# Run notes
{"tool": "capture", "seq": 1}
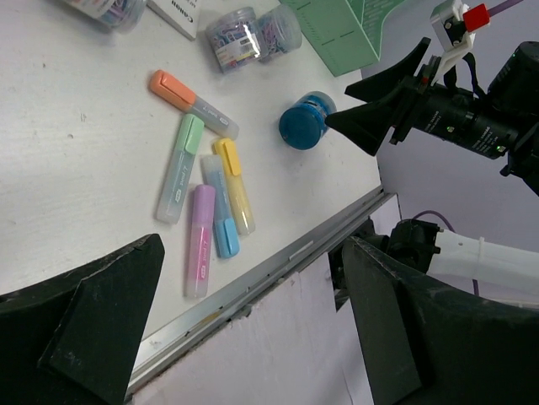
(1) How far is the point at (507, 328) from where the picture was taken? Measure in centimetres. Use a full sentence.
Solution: As far as I can tell, the point at (507, 328) is 4.9 cm from the camera.
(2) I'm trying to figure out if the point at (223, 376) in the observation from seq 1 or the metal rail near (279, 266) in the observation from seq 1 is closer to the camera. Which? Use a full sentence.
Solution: Looking at the point at (223, 376) in the observation from seq 1 and the metal rail near (279, 266) in the observation from seq 1, what sits nearer the lens is the point at (223, 376) in the observation from seq 1.
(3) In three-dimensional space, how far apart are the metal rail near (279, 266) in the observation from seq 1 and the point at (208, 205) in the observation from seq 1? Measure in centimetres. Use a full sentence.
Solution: The 3D distance between the metal rail near (279, 266) in the observation from seq 1 and the point at (208, 205) in the observation from seq 1 comes to 17.4 cm.
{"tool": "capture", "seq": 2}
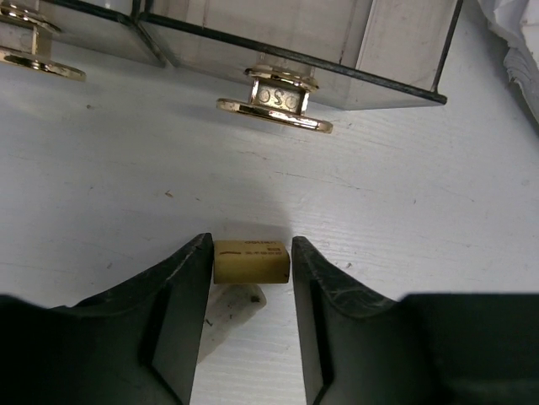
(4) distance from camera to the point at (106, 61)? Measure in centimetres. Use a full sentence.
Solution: The point at (106, 61) has a depth from the camera of 13.1 cm.
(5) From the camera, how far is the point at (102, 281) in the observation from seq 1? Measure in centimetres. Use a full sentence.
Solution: The point at (102, 281) in the observation from seq 1 is at a depth of 9.7 cm.
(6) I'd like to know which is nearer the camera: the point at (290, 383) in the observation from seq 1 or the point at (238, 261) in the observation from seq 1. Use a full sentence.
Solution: Looking at the point at (290, 383) in the observation from seq 1 and the point at (238, 261) in the observation from seq 1, the camera sits closer to the point at (238, 261) in the observation from seq 1.
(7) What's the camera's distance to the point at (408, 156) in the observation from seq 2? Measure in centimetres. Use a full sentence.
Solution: The z-distance from the camera to the point at (408, 156) in the observation from seq 2 is 15.9 cm.
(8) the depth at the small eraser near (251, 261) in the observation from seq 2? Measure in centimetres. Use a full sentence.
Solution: The small eraser near (251, 261) in the observation from seq 2 has a depth from the camera of 13.8 cm.
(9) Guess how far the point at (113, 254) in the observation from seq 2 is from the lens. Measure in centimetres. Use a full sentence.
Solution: The picture puts the point at (113, 254) in the observation from seq 2 at a depth of 15.0 cm.
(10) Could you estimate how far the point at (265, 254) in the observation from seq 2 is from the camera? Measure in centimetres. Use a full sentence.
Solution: The distance from the camera to the point at (265, 254) in the observation from seq 2 is 14.0 cm.
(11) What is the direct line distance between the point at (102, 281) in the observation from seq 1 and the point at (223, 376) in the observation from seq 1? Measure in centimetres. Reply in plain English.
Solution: Straight-line distance, the point at (102, 281) in the observation from seq 1 to the point at (223, 376) in the observation from seq 1: 32.2 cm.
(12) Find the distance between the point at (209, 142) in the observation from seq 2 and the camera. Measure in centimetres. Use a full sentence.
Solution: The depth of the point at (209, 142) in the observation from seq 2 is 14.4 cm.
